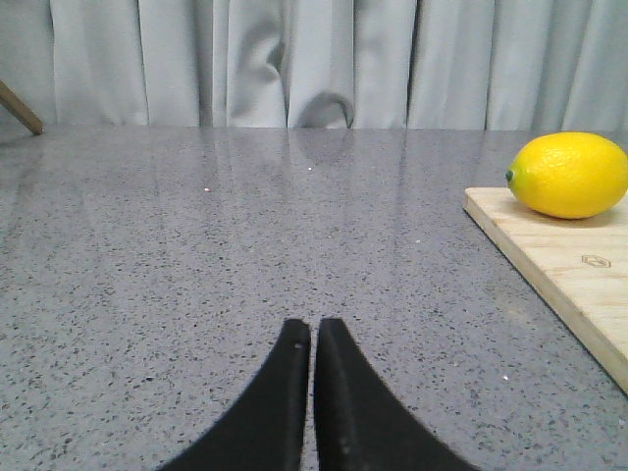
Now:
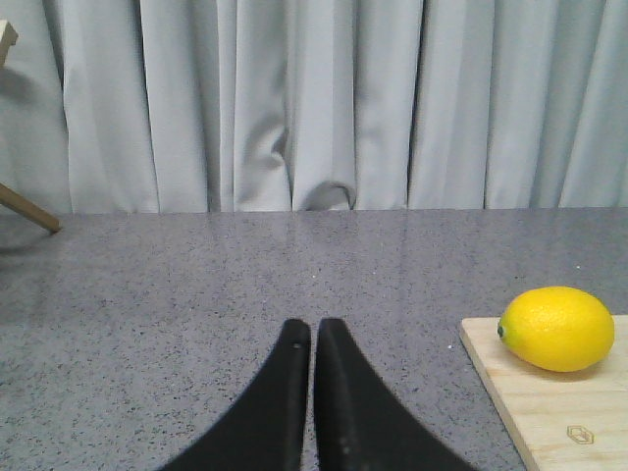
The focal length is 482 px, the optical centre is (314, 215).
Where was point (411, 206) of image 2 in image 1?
[410, 125]
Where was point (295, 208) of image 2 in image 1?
[290, 124]
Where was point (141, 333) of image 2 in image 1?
[126, 200]
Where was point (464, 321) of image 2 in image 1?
[468, 189]
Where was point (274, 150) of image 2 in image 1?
[269, 61]
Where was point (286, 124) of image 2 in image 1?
[282, 31]
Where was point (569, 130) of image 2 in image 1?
[574, 47]
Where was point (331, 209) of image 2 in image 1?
[327, 127]
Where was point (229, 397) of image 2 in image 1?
[219, 243]
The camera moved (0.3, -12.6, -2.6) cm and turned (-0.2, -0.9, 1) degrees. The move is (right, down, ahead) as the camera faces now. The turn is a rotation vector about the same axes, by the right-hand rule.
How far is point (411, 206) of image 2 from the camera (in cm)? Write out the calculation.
In image 1: (410, 125)
Lens distortion: small
With the camera's turn undone = (410, 125) rotated by (0.2, 0.9, -1) degrees = (416, 121)
Parallax in y = 121 - 206 = -85 px
Pixels from centre = 121 - 215 = -94 px
Depth = (focal length × move down - pixels from centre × move ahead) / parallax = (482 × (-12.6) - (-94) × (-2.6)) / (-85) = (-6073.2 - 244.4) / (-85) = -6317.6 / (-85) = 74.3 cm
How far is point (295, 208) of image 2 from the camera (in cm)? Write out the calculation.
In image 1: (290, 124)
Lens distortion: small
With the camera's turn undone = (290, 124) rotated by (0.2, 0.9, -1) degrees = (296, 123)
Parallax in y = 123 - 208 = -85 px
Pixels from centre = 123 - 215 = -92 px
Depth = (focal length × move down - pixels from centre × move ahead) / parallax = (482 × (-12.6) - (-92) × (-2.6)) / (-85) = (-6073.2 - 239.2) / (-85) = -6312.4 / (-85) = 74.3 cm
